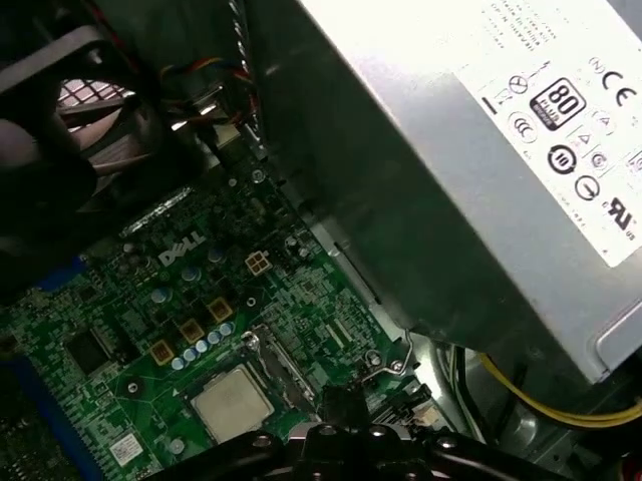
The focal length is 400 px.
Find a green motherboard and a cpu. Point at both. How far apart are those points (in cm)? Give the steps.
Green motherboard: pixel (130, 311), depth ≈ 21.2 cm
Cpu: pixel (232, 405), depth ≈ 20.4 cm
Difference across the image ≈ 7.4 cm
Depth difference = 21.2 - 20.4 = 0.8 cm
Distance = sqrt(difference across the image^2 + depth difference^2) = sqrt(7.4^2 + 0.8^2) = 7.4 cm
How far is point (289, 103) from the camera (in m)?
0.142
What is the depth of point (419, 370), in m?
0.229
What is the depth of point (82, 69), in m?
0.086
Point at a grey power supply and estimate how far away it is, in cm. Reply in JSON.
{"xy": [451, 191], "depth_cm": 8.5}
